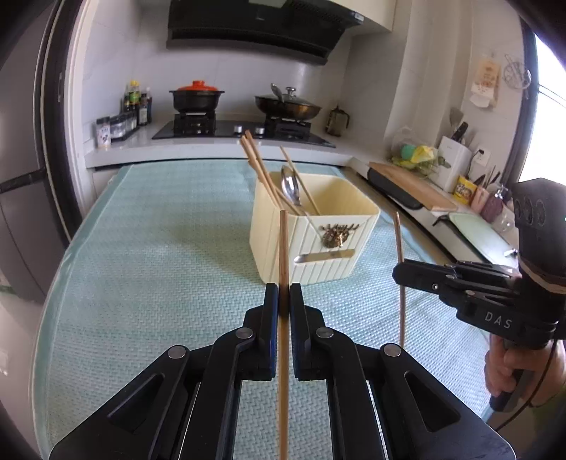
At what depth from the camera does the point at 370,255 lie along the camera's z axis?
16.41 inches

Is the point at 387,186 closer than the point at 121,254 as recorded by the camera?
No

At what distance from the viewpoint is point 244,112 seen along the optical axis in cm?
111.0

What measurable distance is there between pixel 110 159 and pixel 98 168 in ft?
0.24

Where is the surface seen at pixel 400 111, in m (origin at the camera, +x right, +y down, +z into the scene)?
(0.591, -0.609, 0.839)

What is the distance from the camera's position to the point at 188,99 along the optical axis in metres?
0.71

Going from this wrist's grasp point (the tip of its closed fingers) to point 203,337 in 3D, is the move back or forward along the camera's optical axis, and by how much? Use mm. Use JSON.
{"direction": "forward", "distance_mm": 99}

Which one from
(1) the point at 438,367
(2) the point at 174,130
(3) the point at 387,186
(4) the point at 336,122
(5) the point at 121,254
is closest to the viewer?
(1) the point at 438,367

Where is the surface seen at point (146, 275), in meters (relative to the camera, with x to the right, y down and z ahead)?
(-0.202, 0.062, 0.280)

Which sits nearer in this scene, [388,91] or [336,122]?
[388,91]

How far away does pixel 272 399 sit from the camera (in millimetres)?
183

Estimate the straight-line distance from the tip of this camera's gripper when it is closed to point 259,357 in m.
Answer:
0.06

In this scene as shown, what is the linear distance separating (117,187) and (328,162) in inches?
28.94

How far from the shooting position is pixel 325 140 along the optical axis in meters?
1.01

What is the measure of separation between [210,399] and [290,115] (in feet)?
3.23

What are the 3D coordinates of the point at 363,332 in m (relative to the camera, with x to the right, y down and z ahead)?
(0.116, 0.138, 0.271)

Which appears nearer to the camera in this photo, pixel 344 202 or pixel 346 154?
pixel 344 202

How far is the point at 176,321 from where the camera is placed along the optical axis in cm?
23.7

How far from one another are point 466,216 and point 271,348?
81.1 centimetres

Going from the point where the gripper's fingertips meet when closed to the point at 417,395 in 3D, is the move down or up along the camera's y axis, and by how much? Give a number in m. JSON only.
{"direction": "down", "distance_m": 0.020}

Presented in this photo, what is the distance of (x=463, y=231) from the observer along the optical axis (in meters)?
0.43

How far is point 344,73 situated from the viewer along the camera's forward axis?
42.67 inches

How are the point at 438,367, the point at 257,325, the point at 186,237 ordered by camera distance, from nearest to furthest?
1. the point at 257,325
2. the point at 438,367
3. the point at 186,237

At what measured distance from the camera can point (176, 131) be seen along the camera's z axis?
0.74 m

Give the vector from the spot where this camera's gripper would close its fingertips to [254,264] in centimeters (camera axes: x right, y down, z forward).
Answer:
(-4.2, 1.4, 21.6)

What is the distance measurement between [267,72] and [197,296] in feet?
4.04

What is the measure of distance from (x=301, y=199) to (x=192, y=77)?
1080 mm
